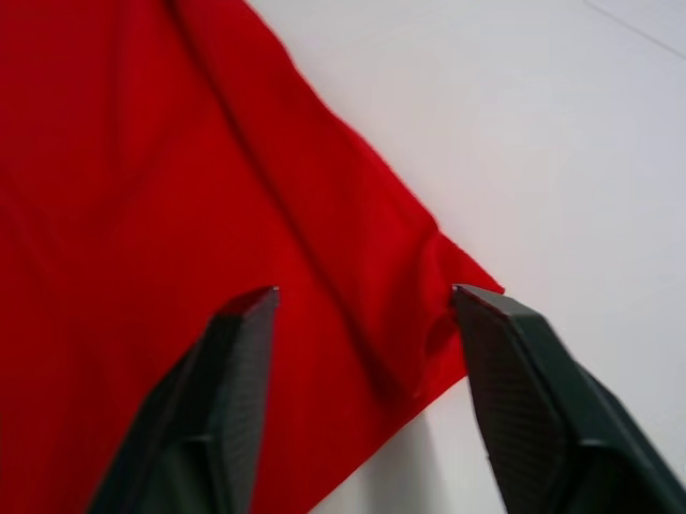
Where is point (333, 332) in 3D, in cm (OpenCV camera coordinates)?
(-0.3, 2.3, 12.2)

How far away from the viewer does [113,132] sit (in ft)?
0.564

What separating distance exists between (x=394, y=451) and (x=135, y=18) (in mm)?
204

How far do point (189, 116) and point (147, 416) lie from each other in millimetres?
145

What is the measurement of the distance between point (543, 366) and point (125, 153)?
0.553 feet

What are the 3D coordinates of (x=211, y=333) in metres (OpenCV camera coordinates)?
(-0.023, 0.014, 0.072)

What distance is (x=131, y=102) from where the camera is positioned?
170 millimetres

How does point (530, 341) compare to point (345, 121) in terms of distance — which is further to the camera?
point (345, 121)

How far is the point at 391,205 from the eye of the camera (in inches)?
5.52

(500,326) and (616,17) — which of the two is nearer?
(500,326)

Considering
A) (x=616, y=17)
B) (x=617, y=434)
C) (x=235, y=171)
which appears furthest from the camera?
(x=616, y=17)

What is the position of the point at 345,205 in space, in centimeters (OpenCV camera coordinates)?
(0.0, -1.6, 14.0)

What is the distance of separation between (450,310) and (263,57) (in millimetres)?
137

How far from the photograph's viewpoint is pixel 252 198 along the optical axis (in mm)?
158

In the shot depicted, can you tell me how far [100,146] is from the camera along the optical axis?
17.1 cm

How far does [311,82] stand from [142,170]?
7.8 centimetres

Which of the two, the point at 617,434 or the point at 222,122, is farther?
the point at 222,122

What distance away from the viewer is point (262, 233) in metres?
0.147

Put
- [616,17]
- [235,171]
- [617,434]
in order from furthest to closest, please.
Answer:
1. [616,17]
2. [235,171]
3. [617,434]

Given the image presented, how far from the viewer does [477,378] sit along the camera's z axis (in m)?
0.087

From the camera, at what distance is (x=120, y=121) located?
172mm

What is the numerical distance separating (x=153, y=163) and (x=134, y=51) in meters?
0.054

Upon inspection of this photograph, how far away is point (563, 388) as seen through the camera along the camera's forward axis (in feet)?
0.200
